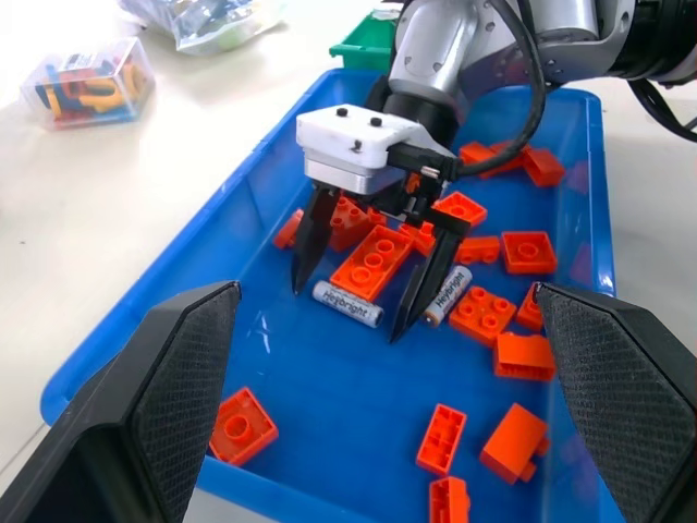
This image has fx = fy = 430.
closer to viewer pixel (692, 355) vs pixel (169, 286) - Pixel (692, 355)
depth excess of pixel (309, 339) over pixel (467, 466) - 0.057 m
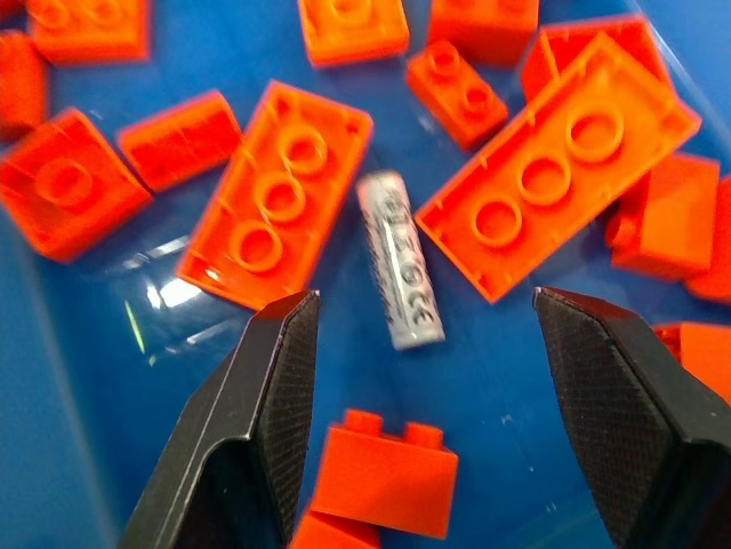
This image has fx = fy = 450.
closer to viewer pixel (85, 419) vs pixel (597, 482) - Pixel (597, 482)
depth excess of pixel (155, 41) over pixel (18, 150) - 0.030 m
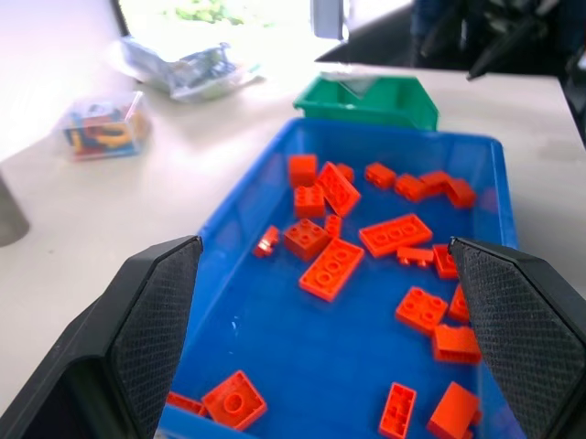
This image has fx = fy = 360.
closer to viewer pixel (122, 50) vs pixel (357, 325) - Pixel (357, 325)
